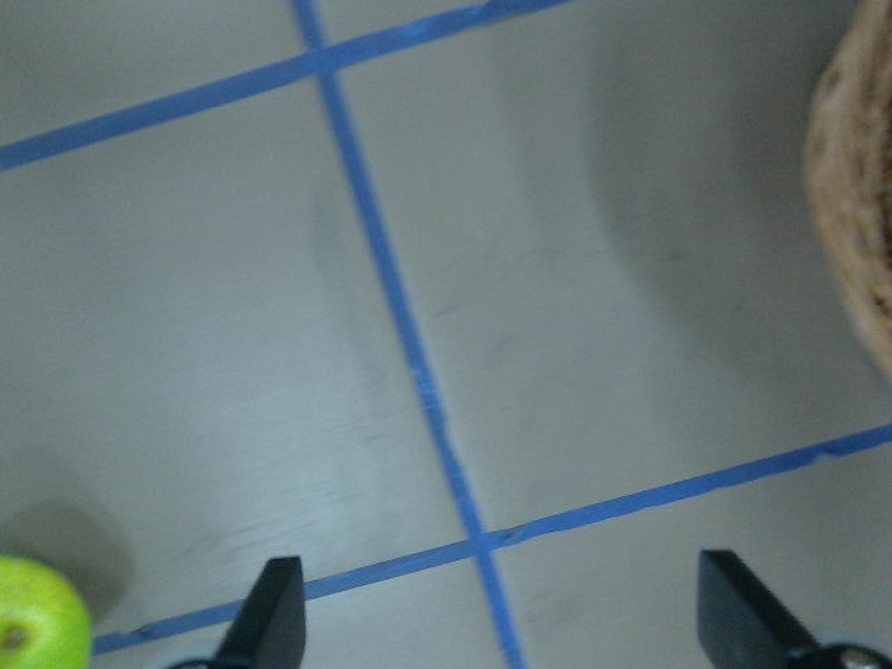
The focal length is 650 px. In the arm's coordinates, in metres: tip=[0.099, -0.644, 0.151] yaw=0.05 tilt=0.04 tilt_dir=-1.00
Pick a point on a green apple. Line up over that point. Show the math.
Green apple: pixel (45, 619)
Where the gripper would land: (468, 410)
Gap right in the picture ≈ -0.193 m
Gap up in the picture ≈ -0.082 m
Picture right, in the arm's axes = (cos(yaw), sin(yaw)) = (cos(0.05), sin(0.05)) = (0.999, 0.050)
Picture up, in the arm's axes = (-sin(yaw), cos(yaw)) = (-0.050, 0.999)
Move = gap right * picture right + gap up * picture up = -0.193 * (0.999, 0.050) + (-0.082) * (-0.050, 0.999) = (-0.189, -0.092) m
Goal = tip + move = (0.099, -0.644) + (-0.189, -0.092) = (-0.090, -0.736) m
Distance to move = sqrt((-0.189)^2 + (-0.092)^2) = 0.210 m
Already lined up (within 0.02 m)? 0.210 >= 0.02, so no
